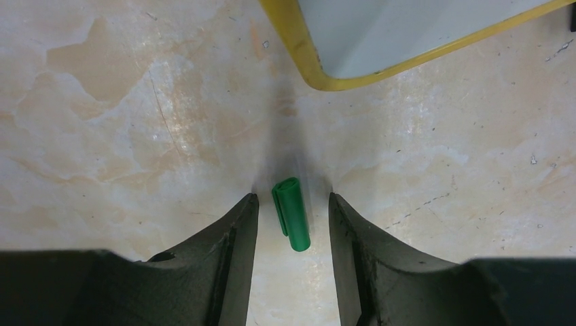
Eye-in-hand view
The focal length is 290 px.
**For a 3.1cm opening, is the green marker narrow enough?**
yes

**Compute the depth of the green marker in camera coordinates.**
14.1cm

